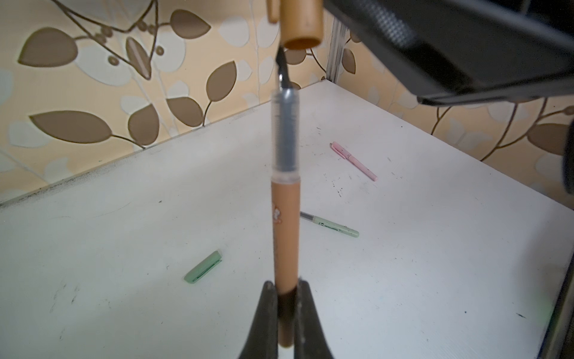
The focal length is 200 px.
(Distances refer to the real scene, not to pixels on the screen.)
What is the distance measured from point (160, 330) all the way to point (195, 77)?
497 mm

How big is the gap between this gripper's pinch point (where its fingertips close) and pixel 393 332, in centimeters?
26.7

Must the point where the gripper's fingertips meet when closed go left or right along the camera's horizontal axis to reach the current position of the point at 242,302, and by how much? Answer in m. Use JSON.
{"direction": "left", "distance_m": 0.063}

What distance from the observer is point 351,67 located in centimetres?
72.9

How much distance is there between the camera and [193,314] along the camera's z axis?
11.06 inches

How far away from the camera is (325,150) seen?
49.9cm

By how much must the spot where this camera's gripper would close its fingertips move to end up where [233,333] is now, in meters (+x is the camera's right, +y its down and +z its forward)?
(-0.071, 0.142, 0.173)

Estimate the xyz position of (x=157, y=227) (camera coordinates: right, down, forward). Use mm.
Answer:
(-237, 83, 365)

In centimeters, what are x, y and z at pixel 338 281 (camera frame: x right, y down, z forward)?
(8.0, 14.7, 30.9)

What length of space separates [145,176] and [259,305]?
0.480 m

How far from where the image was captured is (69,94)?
391 millimetres

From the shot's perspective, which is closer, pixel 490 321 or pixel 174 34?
pixel 490 321

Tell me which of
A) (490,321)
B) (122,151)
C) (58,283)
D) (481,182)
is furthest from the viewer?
(122,151)

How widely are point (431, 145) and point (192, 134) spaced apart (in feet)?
2.047

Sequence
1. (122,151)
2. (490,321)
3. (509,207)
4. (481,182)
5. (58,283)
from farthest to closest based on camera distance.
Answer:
(122,151)
(481,182)
(509,207)
(58,283)
(490,321)

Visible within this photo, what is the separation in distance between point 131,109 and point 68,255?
11.85 inches

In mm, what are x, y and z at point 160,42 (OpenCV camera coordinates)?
(-271, -273, 430)

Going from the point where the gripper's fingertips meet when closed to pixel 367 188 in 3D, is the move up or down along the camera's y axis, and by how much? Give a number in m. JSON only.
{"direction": "up", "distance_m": 0.031}

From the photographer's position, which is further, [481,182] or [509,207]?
[481,182]

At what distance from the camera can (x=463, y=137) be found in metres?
0.541

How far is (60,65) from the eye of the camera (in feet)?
1.192

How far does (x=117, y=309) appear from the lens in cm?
28.4

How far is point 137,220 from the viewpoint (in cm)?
37.5

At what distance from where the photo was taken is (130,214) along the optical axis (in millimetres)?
384

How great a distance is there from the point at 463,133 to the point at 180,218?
718 millimetres

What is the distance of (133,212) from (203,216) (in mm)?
138

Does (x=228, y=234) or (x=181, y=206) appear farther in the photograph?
(x=181, y=206)
